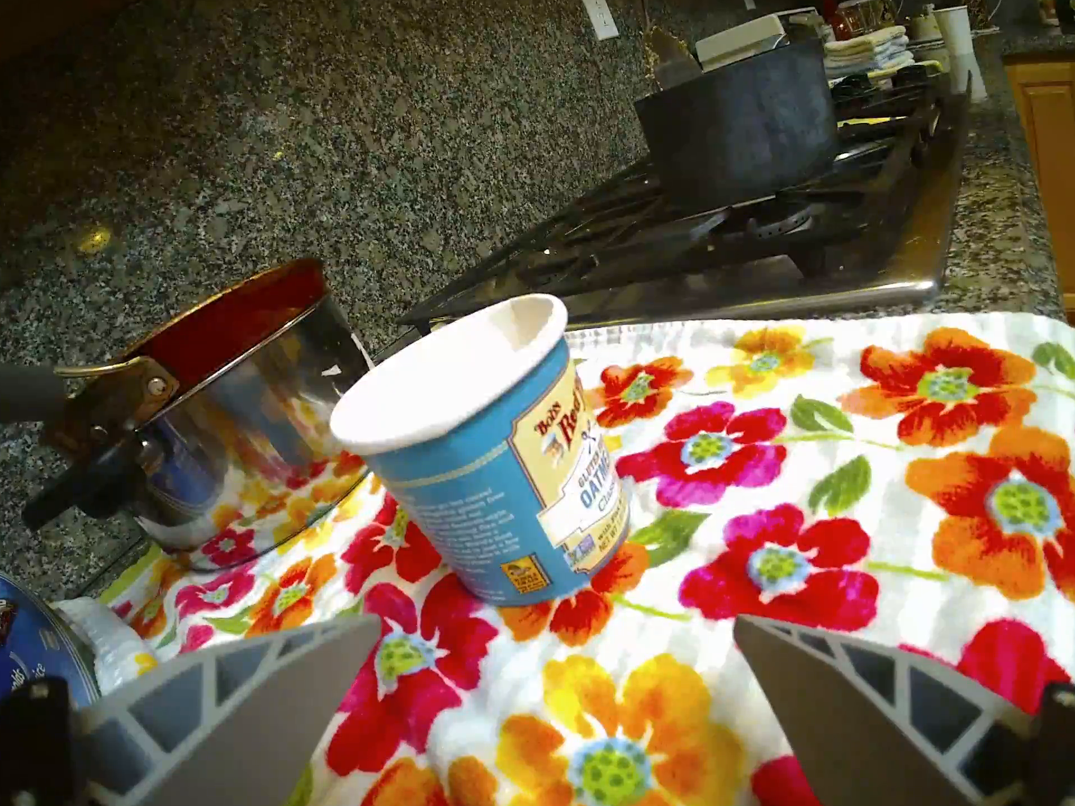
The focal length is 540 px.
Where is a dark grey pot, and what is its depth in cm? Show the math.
Pixel: (747, 121)
Edges: (722, 66), (767, 196)
Size in pixels = √((767 - 722)² + (196 - 66)²) = 138 px
Physical size ≈ 9.5 cm
Depth = focal length × physical size / size in pixels = 540 × 9.5 / 138 = 37.2 cm
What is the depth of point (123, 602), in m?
0.36
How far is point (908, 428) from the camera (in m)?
0.18
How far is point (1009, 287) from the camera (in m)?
0.23
